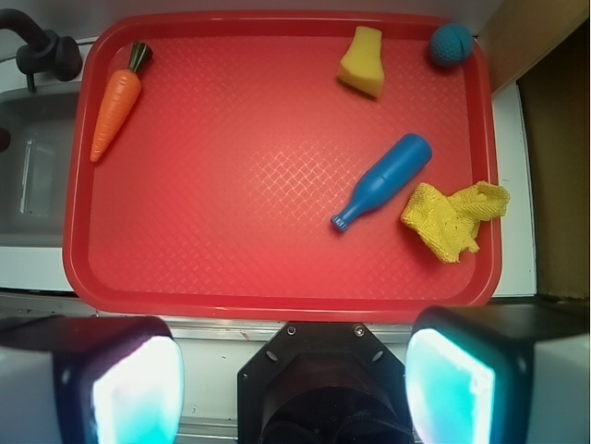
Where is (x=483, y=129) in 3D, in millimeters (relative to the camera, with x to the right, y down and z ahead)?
(201, -96, 289)

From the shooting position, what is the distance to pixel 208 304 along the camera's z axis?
0.949 feet

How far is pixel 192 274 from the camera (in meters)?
0.303

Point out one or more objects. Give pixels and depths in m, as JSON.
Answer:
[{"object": "blue toy bottle", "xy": [383, 181], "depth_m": 0.272}, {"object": "blue ball", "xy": [450, 43], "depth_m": 0.281}, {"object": "toy carrot", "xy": [116, 113], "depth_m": 0.313}, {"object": "yellow sponge block", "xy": [362, 61], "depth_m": 0.291}, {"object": "red tray", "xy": [230, 240], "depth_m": 0.306}, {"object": "yellow cloth", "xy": [452, 215], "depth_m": 0.255}]

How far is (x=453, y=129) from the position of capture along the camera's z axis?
1.004 feet

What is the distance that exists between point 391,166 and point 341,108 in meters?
0.089

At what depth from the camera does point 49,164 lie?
1.086 feet

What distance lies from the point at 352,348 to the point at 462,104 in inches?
10.71

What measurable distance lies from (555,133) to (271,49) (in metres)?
0.298

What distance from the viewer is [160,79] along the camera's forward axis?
1.074ft

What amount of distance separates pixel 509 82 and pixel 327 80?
0.180 meters

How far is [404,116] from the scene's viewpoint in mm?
311

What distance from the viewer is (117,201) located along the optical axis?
31.5 centimetres

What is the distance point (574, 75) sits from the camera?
233mm

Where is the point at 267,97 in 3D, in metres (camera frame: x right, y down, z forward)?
(-0.014, -0.136, 0.320)
